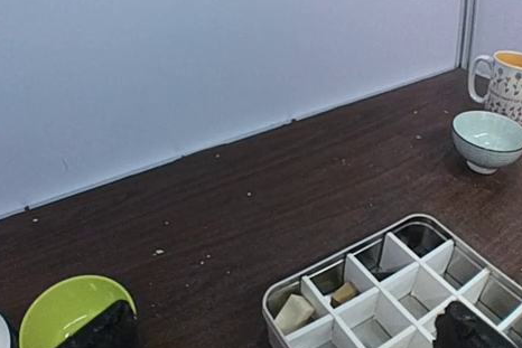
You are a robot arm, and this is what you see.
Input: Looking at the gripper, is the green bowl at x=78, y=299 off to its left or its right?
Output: Left!
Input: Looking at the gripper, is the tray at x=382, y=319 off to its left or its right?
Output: Right!
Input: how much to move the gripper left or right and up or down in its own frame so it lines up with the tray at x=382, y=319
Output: Aligning the claw with the tray at x=382, y=319 in the tool frame takes 8 cm right and 18 cm down.
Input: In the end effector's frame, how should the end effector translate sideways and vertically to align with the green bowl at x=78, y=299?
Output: The gripper should go 20 cm left and 18 cm down.
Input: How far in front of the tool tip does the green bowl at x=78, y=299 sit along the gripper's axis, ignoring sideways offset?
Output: Looks like 14 cm.
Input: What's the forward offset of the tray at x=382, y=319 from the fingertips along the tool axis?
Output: 13 cm forward.
